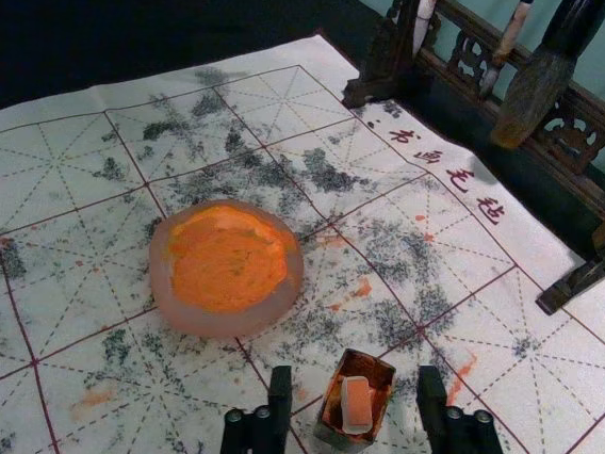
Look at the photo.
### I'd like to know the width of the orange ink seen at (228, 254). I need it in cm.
About 7.6 cm.

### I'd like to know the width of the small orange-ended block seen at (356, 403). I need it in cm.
About 1.2 cm.

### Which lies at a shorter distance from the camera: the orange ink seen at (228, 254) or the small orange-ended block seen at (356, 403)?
The small orange-ended block.

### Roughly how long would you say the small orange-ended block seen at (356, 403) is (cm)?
About 2.3 cm.

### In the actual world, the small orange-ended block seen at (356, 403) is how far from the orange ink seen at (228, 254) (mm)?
About 138 mm.

